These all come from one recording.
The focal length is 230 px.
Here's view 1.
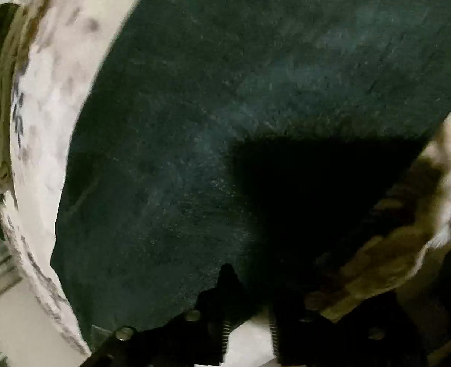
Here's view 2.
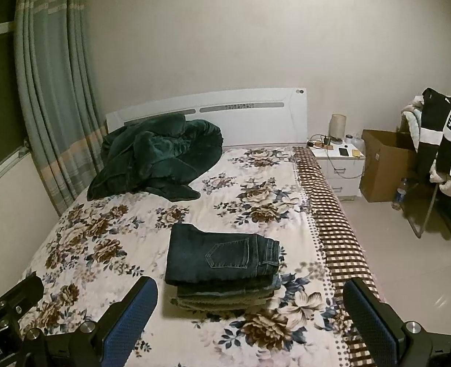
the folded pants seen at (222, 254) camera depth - 60.3 centimetres.
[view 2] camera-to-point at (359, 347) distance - 42.2 centimetres.
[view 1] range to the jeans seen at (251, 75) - 10.1 centimetres.
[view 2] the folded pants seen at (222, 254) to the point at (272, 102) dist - 146.0 centimetres.
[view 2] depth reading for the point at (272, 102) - 172.1 centimetres.
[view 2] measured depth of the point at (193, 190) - 127.1 centimetres.
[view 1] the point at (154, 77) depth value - 12.1 centimetres.
